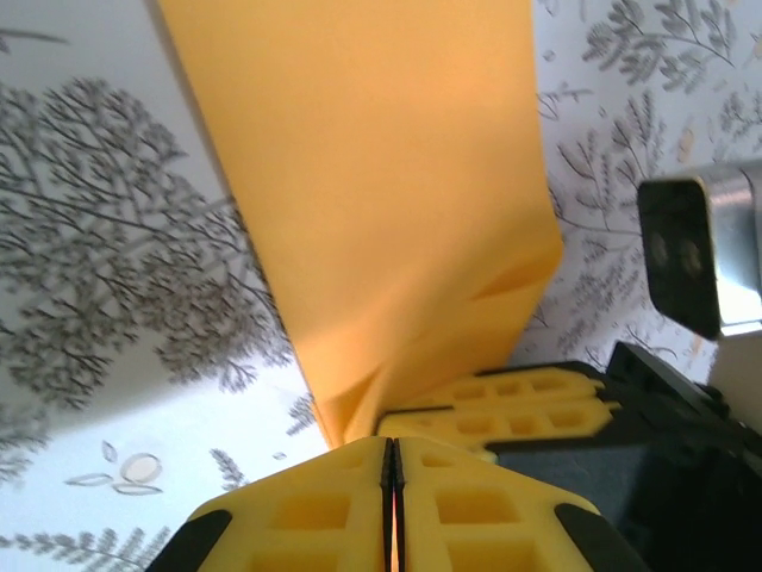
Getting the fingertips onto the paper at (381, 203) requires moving 0.3 cm left, 4.0 cm up and 4.5 cm forward.
